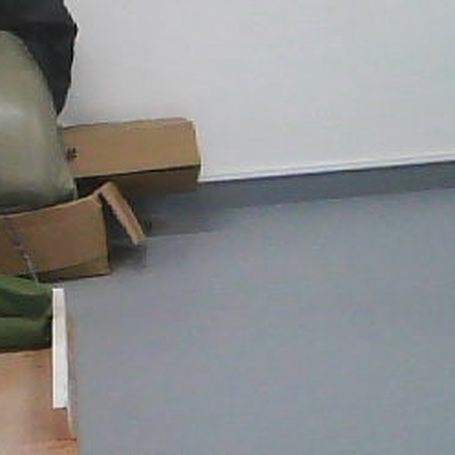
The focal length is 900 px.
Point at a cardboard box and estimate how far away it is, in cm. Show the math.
Position in the image: (141, 154)
Edges: (129, 123), (135, 194)
Size in pixels = √((135 - 129)² + (194 - 123)²) = 71 px
Physical size ≈ 22.7 cm
Distance = focal length · physical size / size in pixels = 900 · 22.7 / 71 = 287.7 cm
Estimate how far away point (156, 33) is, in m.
3.022
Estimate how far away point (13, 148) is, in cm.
256.9
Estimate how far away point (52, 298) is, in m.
2.297
